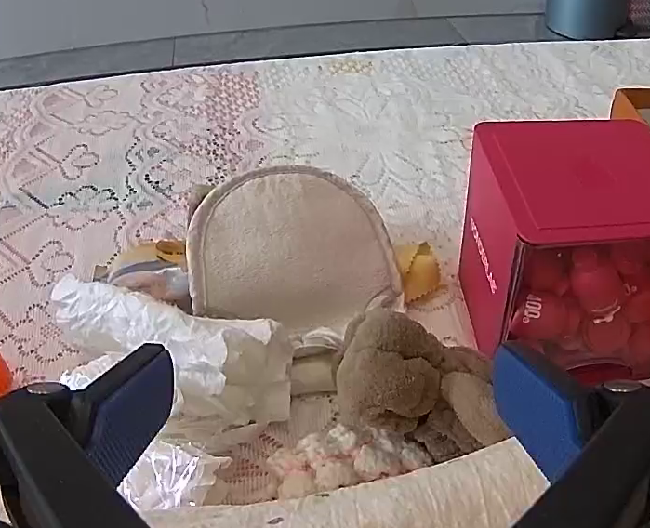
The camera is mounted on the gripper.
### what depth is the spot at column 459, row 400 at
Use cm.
30.0 centimetres

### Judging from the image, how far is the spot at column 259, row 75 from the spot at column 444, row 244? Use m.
0.321 metres

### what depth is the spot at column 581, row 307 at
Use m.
0.357 metres

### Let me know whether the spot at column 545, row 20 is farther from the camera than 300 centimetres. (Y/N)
N

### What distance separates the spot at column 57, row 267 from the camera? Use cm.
48.5 centimetres

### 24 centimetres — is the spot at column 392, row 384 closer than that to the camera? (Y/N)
N

